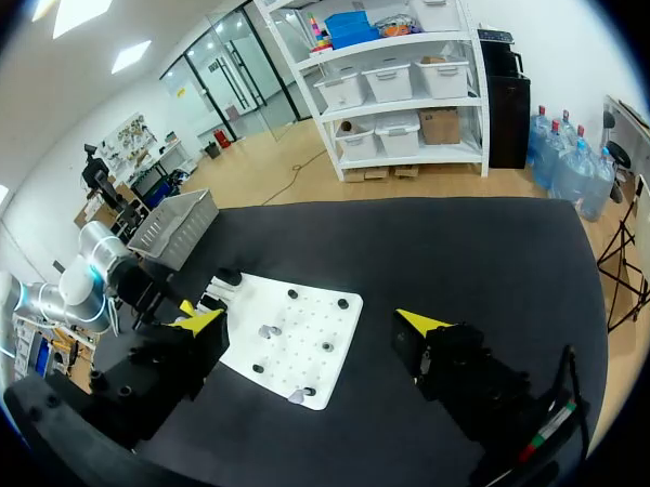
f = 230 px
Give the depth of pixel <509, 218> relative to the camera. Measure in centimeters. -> 27.6 cm
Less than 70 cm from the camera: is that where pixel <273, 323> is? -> yes
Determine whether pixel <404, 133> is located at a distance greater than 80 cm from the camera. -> yes
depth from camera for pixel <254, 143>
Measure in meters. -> 3.476 m
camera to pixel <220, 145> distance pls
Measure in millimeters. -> 4079 mm
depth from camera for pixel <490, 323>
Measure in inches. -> 8.1 in
